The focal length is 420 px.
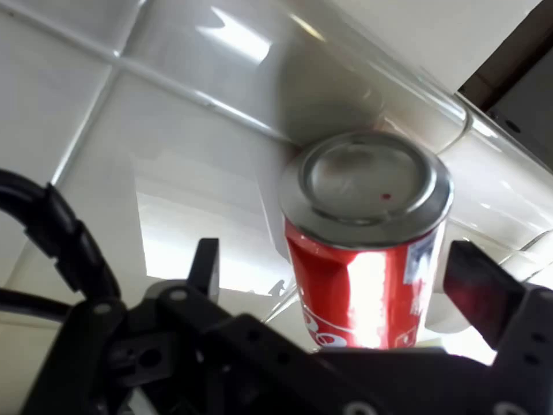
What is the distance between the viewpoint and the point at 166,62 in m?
0.146

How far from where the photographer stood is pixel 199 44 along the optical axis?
5.72 inches

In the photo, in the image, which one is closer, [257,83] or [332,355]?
[332,355]

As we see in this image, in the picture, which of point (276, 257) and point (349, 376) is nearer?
point (349, 376)

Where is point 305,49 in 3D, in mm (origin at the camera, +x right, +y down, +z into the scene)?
(11, -59, 159)

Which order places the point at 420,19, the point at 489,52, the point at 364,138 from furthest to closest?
the point at 489,52 → the point at 420,19 → the point at 364,138

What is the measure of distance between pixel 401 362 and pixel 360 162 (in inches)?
3.70

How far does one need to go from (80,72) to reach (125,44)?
0.018m

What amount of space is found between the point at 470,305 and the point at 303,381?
9.1cm

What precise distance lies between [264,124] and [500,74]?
3.763ft

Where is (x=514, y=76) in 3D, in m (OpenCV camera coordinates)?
(0.615, -0.339, 1.133)

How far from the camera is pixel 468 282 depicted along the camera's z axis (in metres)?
0.147

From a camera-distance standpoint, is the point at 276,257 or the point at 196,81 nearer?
the point at 196,81

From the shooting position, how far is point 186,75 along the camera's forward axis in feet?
0.498

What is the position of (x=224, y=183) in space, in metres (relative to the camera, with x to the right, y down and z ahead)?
(-0.024, -0.011, 0.192)

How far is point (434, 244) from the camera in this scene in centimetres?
16.1

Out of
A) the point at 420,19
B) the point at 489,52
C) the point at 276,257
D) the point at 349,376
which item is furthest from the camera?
the point at 489,52

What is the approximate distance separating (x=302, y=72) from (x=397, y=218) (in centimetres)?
6.6

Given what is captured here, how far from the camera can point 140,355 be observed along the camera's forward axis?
11.0 centimetres

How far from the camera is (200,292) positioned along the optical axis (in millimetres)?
117

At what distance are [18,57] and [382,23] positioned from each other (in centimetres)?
21.2

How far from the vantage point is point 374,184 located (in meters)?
0.165

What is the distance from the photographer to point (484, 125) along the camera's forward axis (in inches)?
8.82
